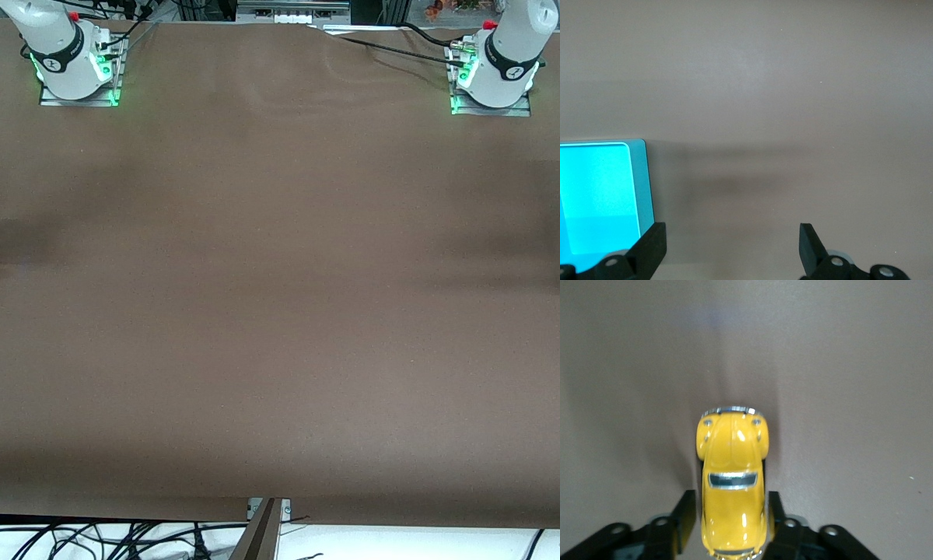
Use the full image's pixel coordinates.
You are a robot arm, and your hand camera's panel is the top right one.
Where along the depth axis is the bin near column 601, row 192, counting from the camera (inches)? Depth: 22.3 inches.
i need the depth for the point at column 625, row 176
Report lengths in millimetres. Around 563 millimetres.
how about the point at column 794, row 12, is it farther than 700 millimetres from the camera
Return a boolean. false
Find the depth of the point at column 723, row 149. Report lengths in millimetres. Close to 560 millimetres.
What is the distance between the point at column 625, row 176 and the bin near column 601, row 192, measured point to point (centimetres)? About 7.5 centimetres.
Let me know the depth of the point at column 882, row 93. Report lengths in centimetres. 55.1 centimetres or so.
